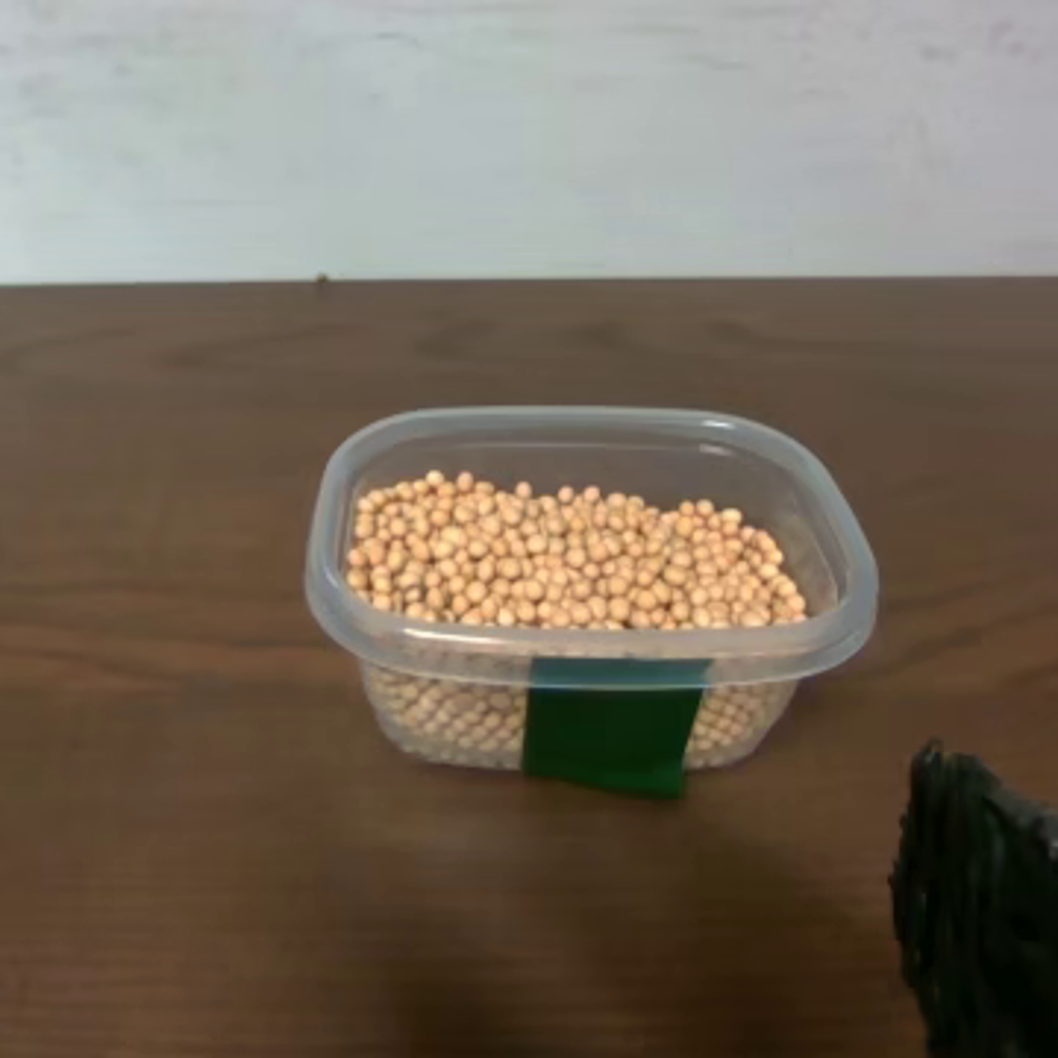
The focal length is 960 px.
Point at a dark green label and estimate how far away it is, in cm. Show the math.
Location: (609, 730)
Edge pixels: (527, 709), (687, 730)
Size in pixels = √((687 - 527)² + (730 - 709)²) = 161 px
Actual size ≈ 4.6 cm
Depth = focal length × actual size / size in pixels = 960 × 4.6 / 161 = 27.4 cm
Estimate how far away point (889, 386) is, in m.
0.48
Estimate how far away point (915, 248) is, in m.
0.59
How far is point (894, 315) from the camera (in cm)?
54.6
